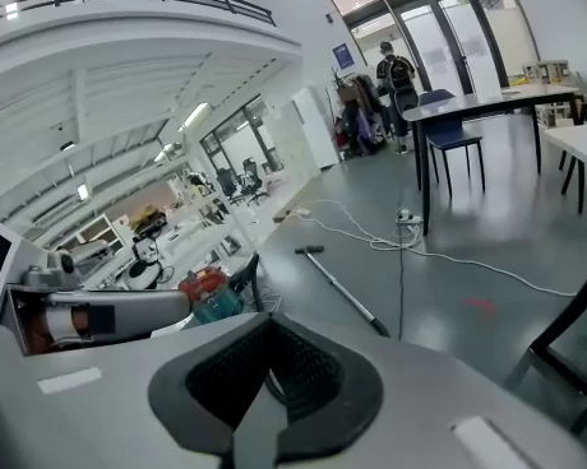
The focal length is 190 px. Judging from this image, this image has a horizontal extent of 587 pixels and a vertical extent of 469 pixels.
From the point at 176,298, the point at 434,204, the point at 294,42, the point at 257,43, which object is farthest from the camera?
the point at 294,42

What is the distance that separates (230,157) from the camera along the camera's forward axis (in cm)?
594.5

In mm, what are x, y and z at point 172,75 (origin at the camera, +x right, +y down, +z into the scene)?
(-1780, -2393, 2018)

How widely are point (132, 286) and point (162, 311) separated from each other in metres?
1.525

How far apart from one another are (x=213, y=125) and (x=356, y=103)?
448.0 centimetres

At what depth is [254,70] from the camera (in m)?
3.409

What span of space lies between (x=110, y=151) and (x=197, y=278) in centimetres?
149.4

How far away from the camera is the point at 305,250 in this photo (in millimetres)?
1589

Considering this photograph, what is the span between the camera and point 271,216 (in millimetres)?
3612

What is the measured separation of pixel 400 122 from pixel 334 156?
157.1cm

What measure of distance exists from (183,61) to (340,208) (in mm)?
2970

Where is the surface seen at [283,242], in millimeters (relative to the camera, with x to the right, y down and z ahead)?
(-94, 84, 1915)

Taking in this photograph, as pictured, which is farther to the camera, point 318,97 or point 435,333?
point 318,97

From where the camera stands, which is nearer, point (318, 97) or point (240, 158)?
point (318, 97)

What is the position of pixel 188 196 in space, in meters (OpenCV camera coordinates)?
(-1.025, -0.358, 1.693)

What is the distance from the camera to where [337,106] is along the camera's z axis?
3.239m

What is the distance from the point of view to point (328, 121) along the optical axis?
3577mm

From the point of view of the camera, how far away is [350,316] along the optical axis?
0.976 metres

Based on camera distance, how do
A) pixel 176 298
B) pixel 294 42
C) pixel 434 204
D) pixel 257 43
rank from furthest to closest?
1. pixel 294 42
2. pixel 257 43
3. pixel 434 204
4. pixel 176 298

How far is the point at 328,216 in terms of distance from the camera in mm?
2005

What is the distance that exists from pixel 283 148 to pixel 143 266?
392.3 cm

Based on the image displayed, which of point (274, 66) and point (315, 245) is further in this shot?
point (274, 66)

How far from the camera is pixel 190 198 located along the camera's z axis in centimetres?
169.3
